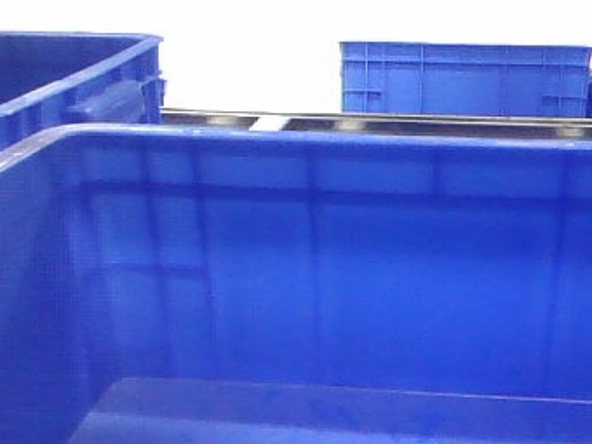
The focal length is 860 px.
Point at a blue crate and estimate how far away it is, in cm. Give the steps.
Location: (394, 77)
Opposite edges: (341, 76), (590, 82)
Apparent size = √((590 − 341)² + (82 − 76)²) = 249 px
True size ≈ 42.7 cm
Depth = focal length × true size ÷ apparent size = 860 × 42.7 ÷ 249 = 147.5 cm
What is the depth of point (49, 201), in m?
0.457
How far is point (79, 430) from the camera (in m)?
0.490
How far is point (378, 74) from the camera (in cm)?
149.5
